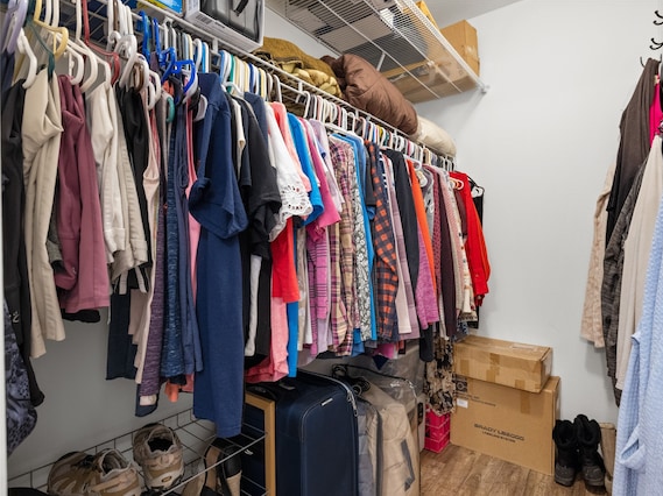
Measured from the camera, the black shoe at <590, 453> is 170 centimetres away.
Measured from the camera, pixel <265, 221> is 95 centimetres away.
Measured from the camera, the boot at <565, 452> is 172 centimetres away.
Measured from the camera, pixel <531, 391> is 176 centimetres away.
